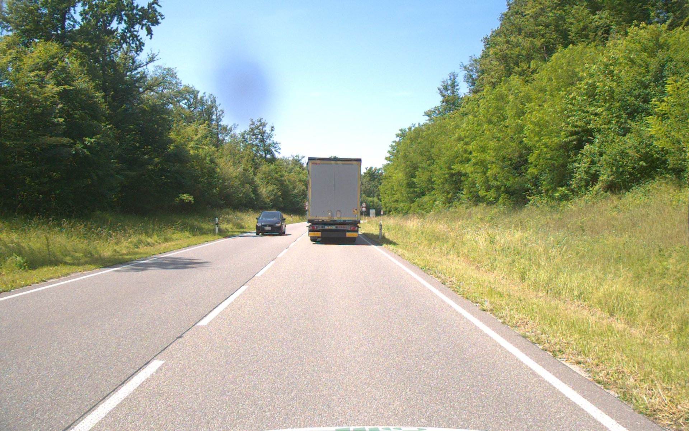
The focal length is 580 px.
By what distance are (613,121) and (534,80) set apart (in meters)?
11.0

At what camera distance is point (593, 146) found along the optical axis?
72.5 feet

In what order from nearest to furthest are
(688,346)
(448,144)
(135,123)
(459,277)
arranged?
1. (688,346)
2. (459,277)
3. (135,123)
4. (448,144)

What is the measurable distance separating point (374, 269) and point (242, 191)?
62755 millimetres

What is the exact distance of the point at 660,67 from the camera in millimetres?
20101

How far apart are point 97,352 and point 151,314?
7.59 feet

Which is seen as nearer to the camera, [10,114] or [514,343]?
[514,343]

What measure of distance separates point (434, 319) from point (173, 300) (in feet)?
14.6

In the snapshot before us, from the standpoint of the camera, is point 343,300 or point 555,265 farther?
point 555,265

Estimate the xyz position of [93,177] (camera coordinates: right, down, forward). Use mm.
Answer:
(-12336, -1578, 27819)

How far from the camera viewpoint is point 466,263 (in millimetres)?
17996

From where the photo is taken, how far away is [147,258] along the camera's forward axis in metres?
18.2

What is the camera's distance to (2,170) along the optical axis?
22981 mm

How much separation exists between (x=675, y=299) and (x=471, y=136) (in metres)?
29.9

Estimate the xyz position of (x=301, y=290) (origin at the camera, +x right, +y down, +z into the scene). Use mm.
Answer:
(-954, 1460, 11373)

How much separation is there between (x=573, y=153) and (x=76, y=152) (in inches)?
870

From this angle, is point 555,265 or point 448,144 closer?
point 555,265

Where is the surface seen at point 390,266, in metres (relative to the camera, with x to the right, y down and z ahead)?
(1.17, 1.49, 16.68)

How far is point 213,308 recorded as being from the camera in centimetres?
906

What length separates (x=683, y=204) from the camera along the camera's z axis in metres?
15.2

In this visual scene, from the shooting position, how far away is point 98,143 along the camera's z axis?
28.7m

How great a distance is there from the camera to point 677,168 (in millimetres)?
18613

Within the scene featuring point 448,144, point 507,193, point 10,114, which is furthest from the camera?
point 448,144
